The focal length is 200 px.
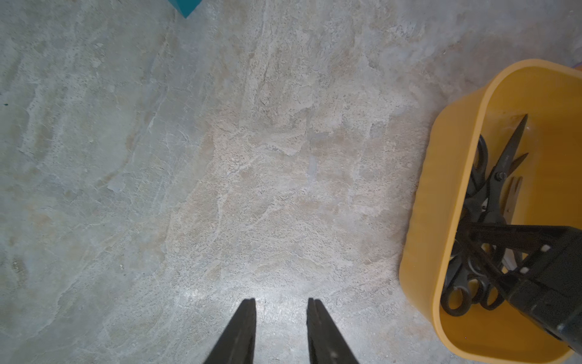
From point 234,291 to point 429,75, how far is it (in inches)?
11.99

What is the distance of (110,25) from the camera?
0.625ft

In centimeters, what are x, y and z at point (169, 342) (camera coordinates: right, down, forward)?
(-12.1, 15.1, 21.4)

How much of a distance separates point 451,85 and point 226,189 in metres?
0.27

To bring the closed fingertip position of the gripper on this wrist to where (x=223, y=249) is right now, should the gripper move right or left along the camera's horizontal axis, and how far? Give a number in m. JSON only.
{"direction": "left", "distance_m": 0.064}

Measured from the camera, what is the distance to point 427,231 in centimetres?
19.5

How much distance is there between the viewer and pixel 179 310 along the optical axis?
0.21 metres

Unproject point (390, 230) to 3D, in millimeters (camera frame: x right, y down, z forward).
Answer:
(120, 45, 230)

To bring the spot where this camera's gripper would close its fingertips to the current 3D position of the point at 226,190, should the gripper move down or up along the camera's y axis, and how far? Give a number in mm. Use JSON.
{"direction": "up", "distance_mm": 48}

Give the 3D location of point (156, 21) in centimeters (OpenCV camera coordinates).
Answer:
(-12.1, -14.9, 19.4)

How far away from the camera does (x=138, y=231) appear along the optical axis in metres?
0.20

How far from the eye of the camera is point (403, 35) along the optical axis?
21.7 cm

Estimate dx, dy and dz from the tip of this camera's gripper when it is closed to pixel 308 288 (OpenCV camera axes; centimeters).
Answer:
(2.6, 5.3, 13.0)

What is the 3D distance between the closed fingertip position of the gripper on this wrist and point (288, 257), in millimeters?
127

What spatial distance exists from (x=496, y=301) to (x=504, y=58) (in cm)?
25.9

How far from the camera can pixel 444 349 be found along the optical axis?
0.807 feet

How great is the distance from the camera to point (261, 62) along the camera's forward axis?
20.5 centimetres

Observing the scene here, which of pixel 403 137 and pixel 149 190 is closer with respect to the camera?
pixel 149 190

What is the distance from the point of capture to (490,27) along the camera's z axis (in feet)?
0.74

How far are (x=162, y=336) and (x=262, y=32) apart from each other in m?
0.31

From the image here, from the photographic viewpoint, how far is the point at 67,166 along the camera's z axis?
195 millimetres

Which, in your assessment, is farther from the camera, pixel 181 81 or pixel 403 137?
pixel 403 137

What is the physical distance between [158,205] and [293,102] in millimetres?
168

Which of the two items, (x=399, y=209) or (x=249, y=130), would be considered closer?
(x=249, y=130)

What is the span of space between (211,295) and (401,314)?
21.8 cm
